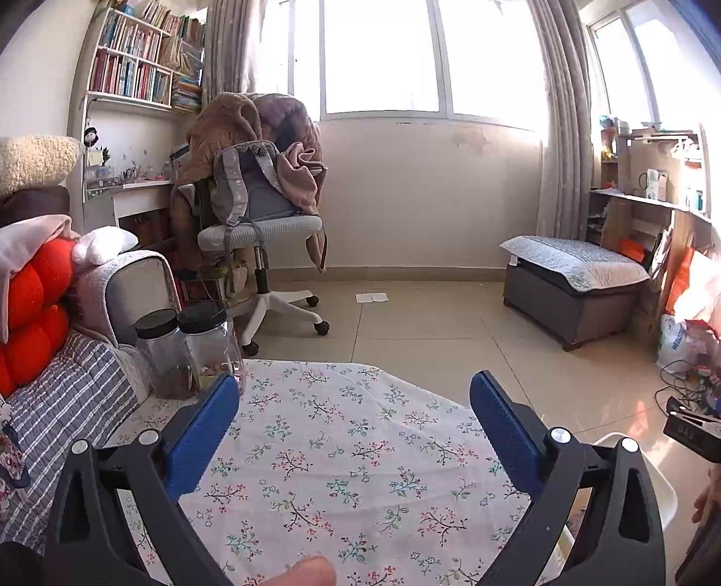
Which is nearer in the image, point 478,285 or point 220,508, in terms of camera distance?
point 220,508

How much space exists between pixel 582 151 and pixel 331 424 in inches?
77.91

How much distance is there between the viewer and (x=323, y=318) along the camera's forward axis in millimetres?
1402

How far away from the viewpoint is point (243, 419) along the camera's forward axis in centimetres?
41.9

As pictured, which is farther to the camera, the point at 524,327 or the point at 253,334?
the point at 524,327

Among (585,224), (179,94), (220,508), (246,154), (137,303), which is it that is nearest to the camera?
(220,508)

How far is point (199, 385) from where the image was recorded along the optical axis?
453mm

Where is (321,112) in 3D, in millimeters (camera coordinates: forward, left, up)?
(1564, 244, 1156)

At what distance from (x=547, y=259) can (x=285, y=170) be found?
3.824 ft

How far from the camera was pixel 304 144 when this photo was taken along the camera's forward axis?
1215 millimetres

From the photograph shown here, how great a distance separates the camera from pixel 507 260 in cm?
179.3

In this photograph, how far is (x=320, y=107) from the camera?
1.552 m

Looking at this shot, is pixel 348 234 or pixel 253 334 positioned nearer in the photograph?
pixel 253 334

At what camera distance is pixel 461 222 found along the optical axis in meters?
1.743

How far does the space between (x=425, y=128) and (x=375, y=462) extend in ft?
5.867

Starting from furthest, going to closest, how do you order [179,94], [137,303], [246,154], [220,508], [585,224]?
1. [585,224]
2. [179,94]
3. [246,154]
4. [137,303]
5. [220,508]

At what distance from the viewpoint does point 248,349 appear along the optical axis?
3.487 ft

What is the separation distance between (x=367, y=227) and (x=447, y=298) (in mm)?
677

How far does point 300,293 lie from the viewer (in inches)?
57.80

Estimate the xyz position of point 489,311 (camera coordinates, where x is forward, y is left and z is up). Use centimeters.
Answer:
(139.3, -67.4, -9.6)

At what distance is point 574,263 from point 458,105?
1.246 meters

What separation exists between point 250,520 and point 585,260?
128.0cm

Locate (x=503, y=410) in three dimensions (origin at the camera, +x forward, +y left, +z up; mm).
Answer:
(81, -48, -39)
